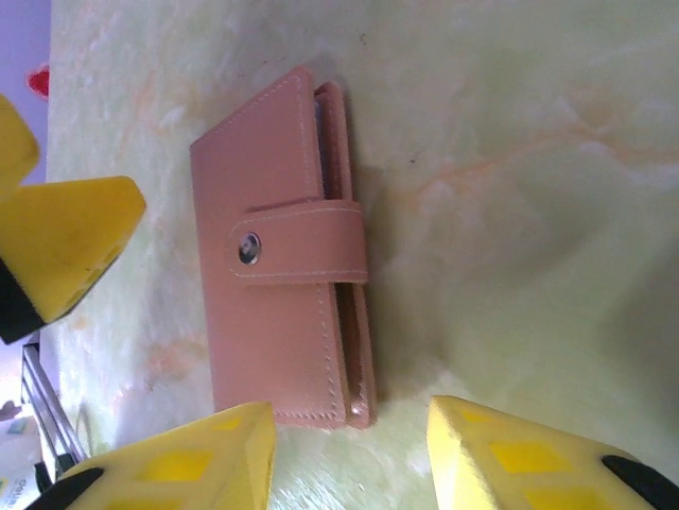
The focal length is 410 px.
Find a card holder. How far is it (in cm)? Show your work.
Location: (279, 218)
Edge pixels: (266, 90), (300, 424)
Size in pixels = sqrt((300 - 266)^2 + (424 - 90)^2) = 336 px
True size: about 10.2 cm
Depth = focal length * true size / size in pixels = 410 * 10.2 / 336 = 12.4 cm
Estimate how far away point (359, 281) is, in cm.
11.0
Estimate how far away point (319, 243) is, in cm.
11.0
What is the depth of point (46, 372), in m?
0.441
